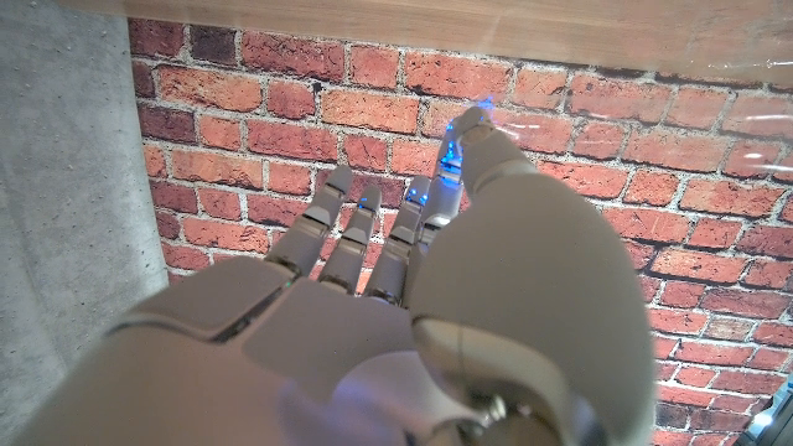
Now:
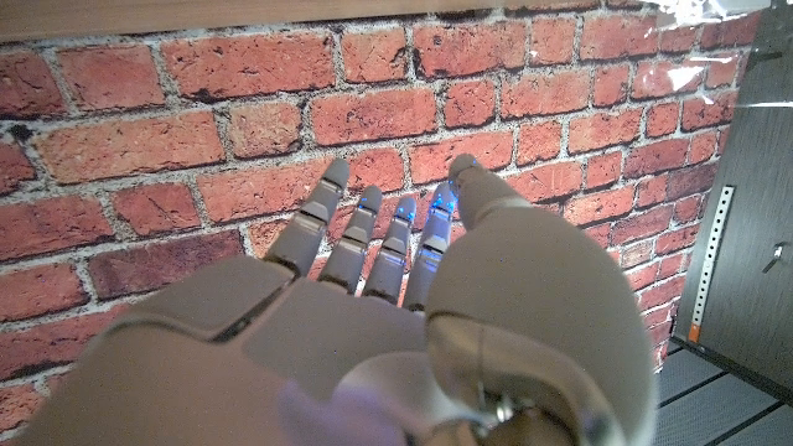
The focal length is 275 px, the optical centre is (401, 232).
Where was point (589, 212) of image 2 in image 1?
[684, 266]
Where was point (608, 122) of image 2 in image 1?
[736, 192]
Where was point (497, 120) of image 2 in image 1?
[617, 160]
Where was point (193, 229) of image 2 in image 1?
[379, 172]
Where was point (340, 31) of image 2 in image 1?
[519, 66]
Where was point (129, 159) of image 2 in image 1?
[362, 117]
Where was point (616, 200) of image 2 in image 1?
[719, 266]
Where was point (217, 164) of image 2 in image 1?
[409, 134]
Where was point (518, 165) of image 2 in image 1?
[624, 201]
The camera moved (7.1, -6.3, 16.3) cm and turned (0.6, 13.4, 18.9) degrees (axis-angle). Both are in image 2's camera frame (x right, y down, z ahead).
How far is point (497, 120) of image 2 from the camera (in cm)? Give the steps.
In image 1: (617, 160)
Lens distortion: small, but non-square pixels can throw off triangulation
Estimated depth ~ 44.7 cm
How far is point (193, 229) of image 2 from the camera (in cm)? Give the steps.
In image 1: (379, 172)
Lens distortion: small
Without the rotation = (379, 172) rotated by (-0.6, -13.4, -18.9) degrees = (294, 194)
Shift in x = 294 - 193 = 101 px
Pixels from centre = 294 - 401 = -107 px
Depth = (focal length * move right - pixels from centre * move ahead) / shift = (275 * 7.1 - (-107) * 16.3) / 101 = (1952.5 - (-1744.1)) / 101 = 3696.6 / 101 = 36.6 cm
